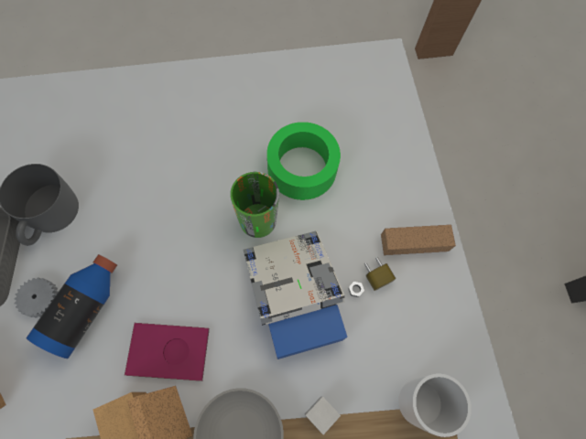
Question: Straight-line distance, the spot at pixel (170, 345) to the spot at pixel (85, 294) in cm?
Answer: 13

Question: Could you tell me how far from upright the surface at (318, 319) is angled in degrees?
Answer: 90

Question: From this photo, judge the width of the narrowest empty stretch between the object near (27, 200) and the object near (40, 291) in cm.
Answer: 5

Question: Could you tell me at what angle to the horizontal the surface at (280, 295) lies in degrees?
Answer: 25

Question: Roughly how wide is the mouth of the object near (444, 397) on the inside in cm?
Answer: 6

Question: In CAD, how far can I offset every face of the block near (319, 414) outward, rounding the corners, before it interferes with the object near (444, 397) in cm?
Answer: 8

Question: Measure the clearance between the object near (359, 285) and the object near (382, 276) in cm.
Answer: 1

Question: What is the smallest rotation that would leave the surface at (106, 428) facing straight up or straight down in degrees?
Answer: 0

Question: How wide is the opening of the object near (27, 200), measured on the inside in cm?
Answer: 8

